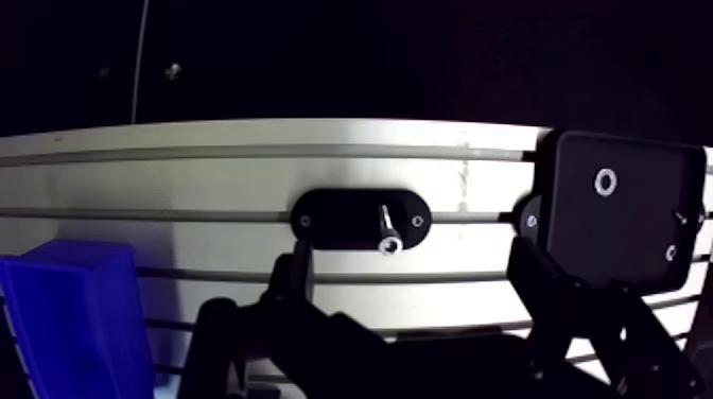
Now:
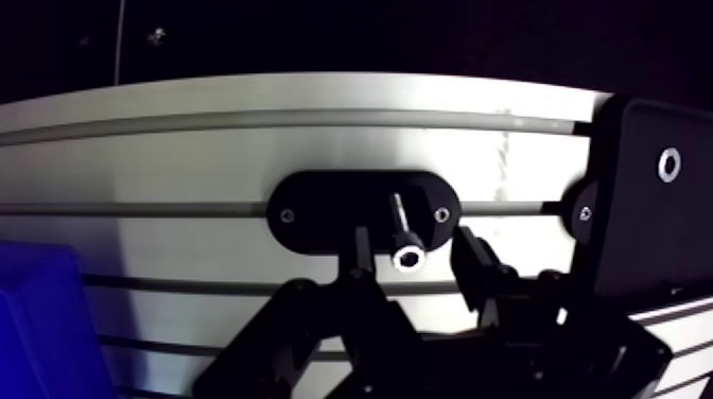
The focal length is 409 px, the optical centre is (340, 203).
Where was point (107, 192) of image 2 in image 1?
[166, 202]
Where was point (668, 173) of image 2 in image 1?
[605, 189]
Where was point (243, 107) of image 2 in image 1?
[274, 142]
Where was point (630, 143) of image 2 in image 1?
[569, 166]
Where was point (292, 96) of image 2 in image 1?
[309, 134]
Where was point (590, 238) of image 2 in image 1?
[537, 240]
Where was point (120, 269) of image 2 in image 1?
[171, 262]
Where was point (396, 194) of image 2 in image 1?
[383, 206]
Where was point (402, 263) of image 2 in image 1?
[386, 249]
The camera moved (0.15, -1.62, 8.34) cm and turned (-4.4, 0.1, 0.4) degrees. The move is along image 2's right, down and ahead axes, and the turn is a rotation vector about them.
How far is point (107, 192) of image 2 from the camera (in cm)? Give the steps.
Match in image 1: (166, 202)
Lens distortion: too large to triangulate
Depth by eye ≈ 21.8 cm
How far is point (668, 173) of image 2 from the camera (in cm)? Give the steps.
Match in image 1: (605, 189)
Lens distortion: too large to triangulate
Depth by eye ≈ 21.4 cm
